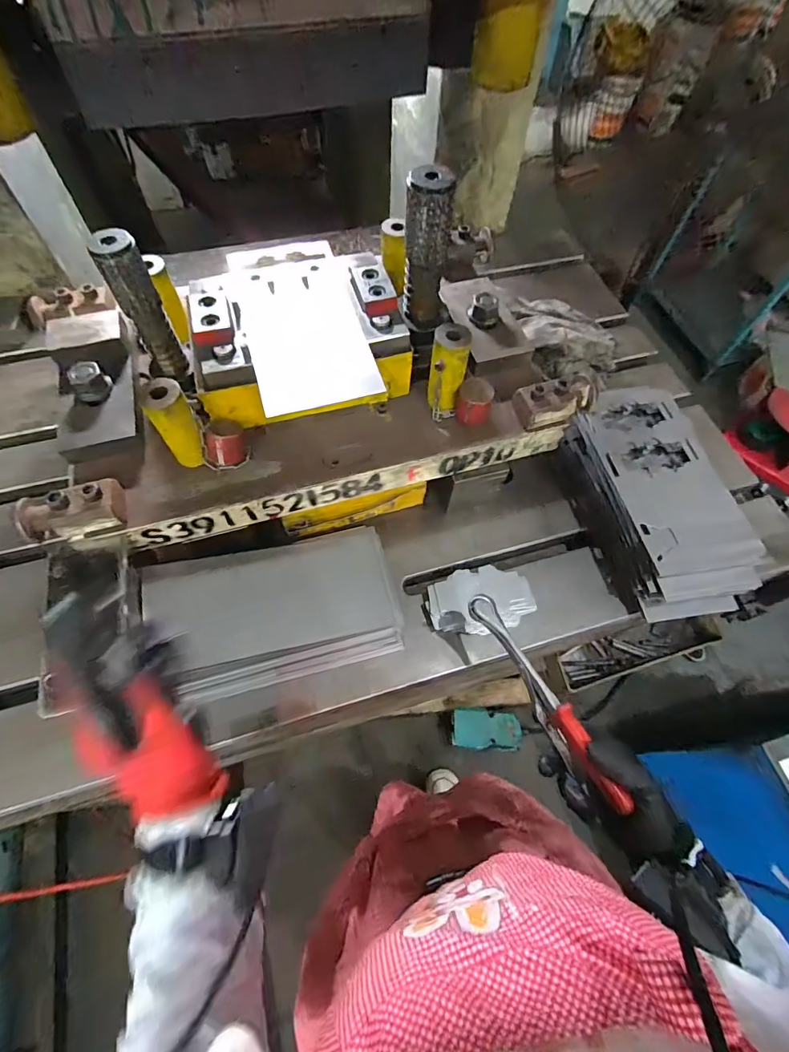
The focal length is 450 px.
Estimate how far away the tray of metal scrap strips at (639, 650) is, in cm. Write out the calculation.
Edges: (561, 674), (718, 622)
True size parallel to the image plane: about 29.3 cm
Size in pixels = sqrt((718 - 561)^2 + (674 - 622)^2) = 165 px
Depth = focal length * true size / size in pixels = 450 * 29.3 / 165 = 79.9 cm
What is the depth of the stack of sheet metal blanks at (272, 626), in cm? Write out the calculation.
Edges: (144, 615), (384, 551)
True size parallel to the image plane: about 28.0 cm
Size in pixels = sqrt((384 - 144)^2 + (615 - 551)^2) = 248 px
Depth = focal length * true size / size in pixels = 450 * 28.0 / 248 = 50.8 cm
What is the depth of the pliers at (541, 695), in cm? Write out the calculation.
Edges: (473, 598), (626, 816)
True size parallel to the image plane: about 25.5 cm
Size in pixels = sqrt((626 - 473)^2 + (816 - 598)^2) = 266 px
Depth = focal length * true size / size in pixels = 450 * 25.5 / 266 = 43.1 cm
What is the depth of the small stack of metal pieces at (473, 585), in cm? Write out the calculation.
Edges: (428, 614), (529, 587)
True size parallel to the image plane: about 12.9 cm
Size in pixels = sqrt((529 - 428)^2 + (614 - 587)^2) = 105 px
Depth = focal length * true size / size in pixels = 450 * 12.9 / 105 = 55.3 cm
